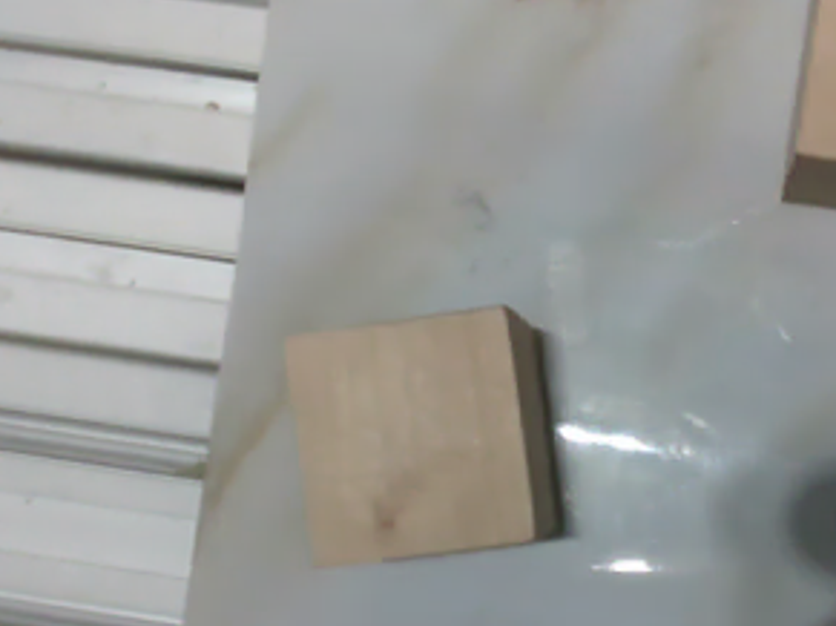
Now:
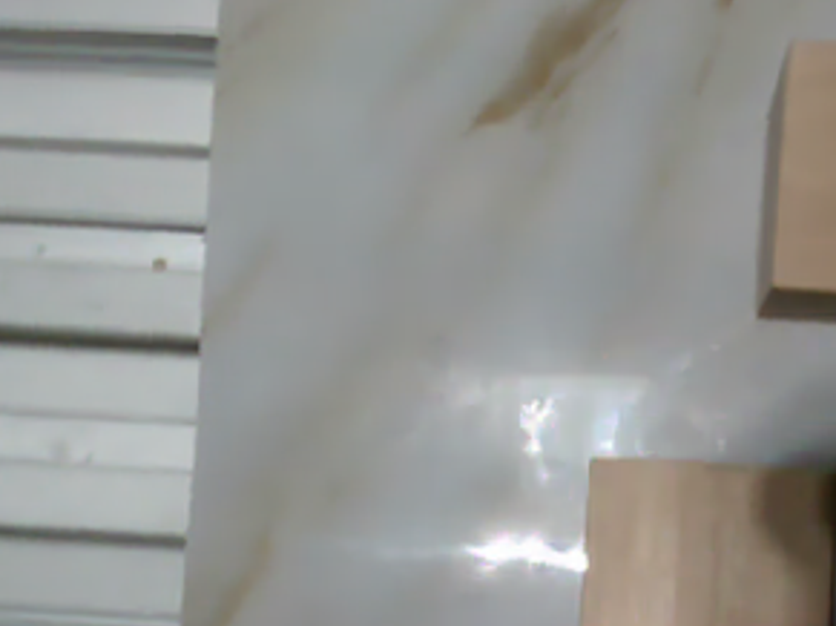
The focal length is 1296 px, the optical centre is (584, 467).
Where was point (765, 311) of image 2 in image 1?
[789, 195]
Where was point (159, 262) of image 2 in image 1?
[212, 105]
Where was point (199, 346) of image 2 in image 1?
[244, 184]
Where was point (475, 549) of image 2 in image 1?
hidden
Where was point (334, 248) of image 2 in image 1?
[381, 100]
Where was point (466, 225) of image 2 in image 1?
[510, 88]
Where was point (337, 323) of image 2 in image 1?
[378, 172]
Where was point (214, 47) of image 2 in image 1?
out of view
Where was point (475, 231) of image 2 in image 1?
[517, 95]
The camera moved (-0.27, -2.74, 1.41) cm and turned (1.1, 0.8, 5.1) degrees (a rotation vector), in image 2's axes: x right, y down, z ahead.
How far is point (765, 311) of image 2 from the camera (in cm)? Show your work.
Same point in image 1: (789, 195)
Lens distortion: small
With the camera's turn undone = (789, 195) rotated by (-1.1, -0.8, -5.1) degrees = (746, 205)
Disparity in y = 205 - 311 = -106 px
Pixels from centre = 205 - 467 = -262 px
Depth = (focal length * move down - pixels from centre * move ahead) / disparity = (1296 * (-2.74) - (-262) * 1.41) / (-106) = (-3551.04 - (-369.42)) / (-106) = -3181.62 / (-106) = 30.0 cm
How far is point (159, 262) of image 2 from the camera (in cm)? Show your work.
Same point in image 1: (212, 105)
Lens distortion: small
With the camera's turn undone = (212, 105) rotated by (-1.1, -0.8, -5.1) degrees = (165, 165)
Disparity in y = 165 - 262 = -97 px
Pixels from centre = 165 - 467 = -302 px
Depth = (focal length * move down - pixels from centre * move ahead) / disparity = (1296 * (-2.74) - (-302) * 1.41) / (-97) = (-3551.04 - (-425.82)) / (-97) = -3125.22 / (-97) = 32.2 cm
